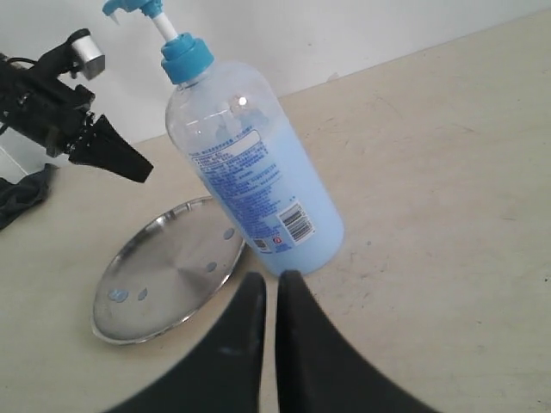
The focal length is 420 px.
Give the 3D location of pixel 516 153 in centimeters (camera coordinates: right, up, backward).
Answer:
(20.9, 3.0, -37.0)

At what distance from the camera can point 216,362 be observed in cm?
7.2

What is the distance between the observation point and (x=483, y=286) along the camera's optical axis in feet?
0.954

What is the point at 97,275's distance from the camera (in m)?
0.569

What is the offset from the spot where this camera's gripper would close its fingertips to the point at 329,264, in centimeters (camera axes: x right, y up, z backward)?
(4.9, -3.5, -25.4)

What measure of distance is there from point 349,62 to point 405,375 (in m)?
0.492

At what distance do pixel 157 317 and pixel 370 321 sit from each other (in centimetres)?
22.9

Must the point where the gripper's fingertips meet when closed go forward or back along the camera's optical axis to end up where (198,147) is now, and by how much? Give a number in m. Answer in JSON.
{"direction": "forward", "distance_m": 0.188}

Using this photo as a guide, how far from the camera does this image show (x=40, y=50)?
2.638 feet

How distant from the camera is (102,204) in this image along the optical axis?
76.3cm

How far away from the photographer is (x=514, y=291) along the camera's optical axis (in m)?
0.278

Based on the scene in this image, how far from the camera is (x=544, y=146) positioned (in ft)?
1.182

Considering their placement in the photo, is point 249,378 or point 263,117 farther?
point 263,117

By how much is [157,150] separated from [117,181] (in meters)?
0.096

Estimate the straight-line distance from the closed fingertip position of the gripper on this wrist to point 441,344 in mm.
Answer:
200

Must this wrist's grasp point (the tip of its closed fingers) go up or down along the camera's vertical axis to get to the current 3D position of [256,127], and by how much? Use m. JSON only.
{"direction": "up", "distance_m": 0.076}

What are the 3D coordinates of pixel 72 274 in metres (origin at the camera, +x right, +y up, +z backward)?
(-0.286, -0.121, -0.608)

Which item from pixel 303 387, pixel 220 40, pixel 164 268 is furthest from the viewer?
pixel 220 40

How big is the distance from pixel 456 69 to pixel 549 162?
8.62 inches

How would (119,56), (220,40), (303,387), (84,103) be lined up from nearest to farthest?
(303,387) < (84,103) < (220,40) < (119,56)

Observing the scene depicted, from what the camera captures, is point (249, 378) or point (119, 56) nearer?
point (249, 378)

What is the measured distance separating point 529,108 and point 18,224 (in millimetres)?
945

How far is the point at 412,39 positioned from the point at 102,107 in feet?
1.992

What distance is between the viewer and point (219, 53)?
699 millimetres

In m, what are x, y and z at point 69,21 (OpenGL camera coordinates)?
(-0.354, 0.289, -0.740)

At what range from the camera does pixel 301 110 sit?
652 mm

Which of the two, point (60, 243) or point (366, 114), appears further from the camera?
point (60, 243)
